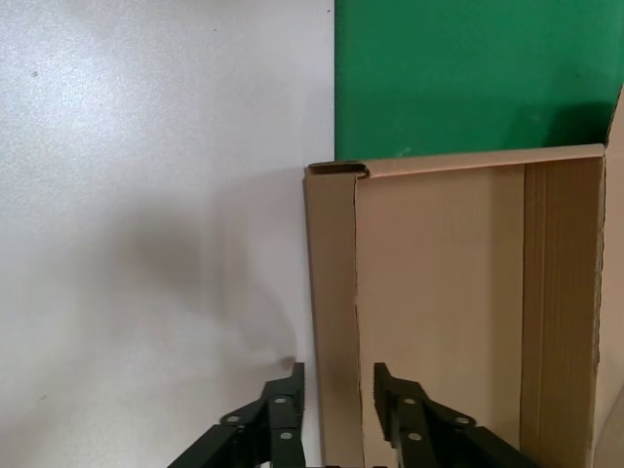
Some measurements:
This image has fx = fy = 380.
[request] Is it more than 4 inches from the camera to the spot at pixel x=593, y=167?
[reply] Yes
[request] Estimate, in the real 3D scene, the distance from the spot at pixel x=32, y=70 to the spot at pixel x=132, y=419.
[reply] Around 5.9 inches
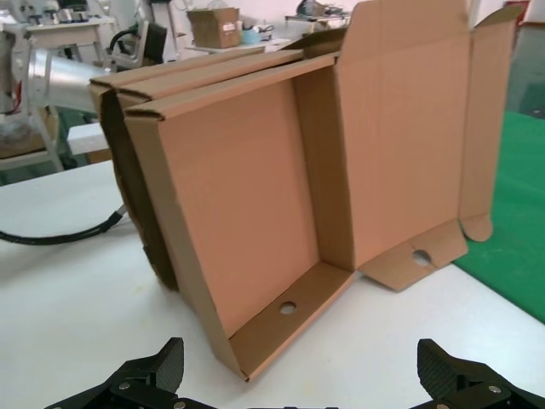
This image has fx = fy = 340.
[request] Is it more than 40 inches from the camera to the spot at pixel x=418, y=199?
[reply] No
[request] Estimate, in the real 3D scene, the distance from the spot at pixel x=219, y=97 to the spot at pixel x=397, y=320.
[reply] Around 11.2 inches
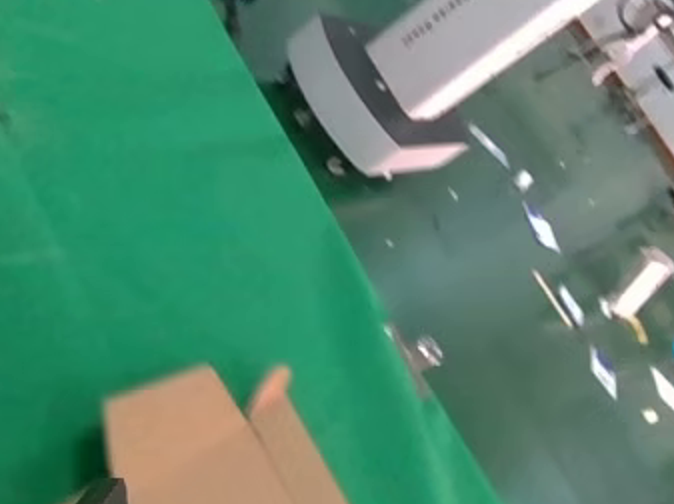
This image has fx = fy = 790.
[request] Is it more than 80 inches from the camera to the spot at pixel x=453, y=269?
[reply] Yes
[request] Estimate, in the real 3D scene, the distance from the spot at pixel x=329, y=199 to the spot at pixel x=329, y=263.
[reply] Around 65.9 inches
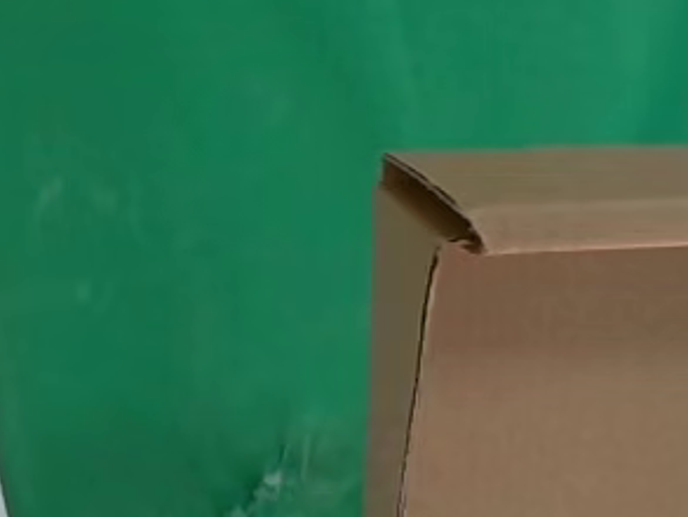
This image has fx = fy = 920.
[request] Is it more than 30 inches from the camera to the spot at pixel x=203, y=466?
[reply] No
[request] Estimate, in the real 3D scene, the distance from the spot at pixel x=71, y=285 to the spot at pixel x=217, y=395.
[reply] Around 3.2 inches
